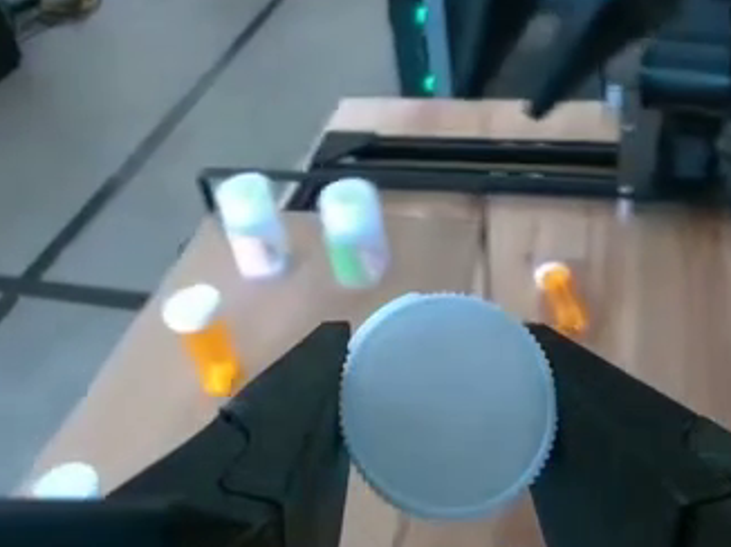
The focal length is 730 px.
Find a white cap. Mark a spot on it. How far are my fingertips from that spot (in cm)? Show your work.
Where the fingertips would meet: at (446, 359), depth ≈ 11.0 cm
White cap: at (447, 386), depth ≈ 8.4 cm
Forward = object depth − fingertip depth = 8.4 − 11.0 = -2.6 cm
Right of the fingertips ≈ -0.2 cm
Down from the fingertips ≈ -0.1 cm
Total distance = √(forward² + right² + down²) = √((-2.6)² + (-0.2)² + (-0.1)²) = 2.6 cm
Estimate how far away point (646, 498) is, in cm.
6.6
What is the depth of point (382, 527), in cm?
48.0
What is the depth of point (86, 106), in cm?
292.4
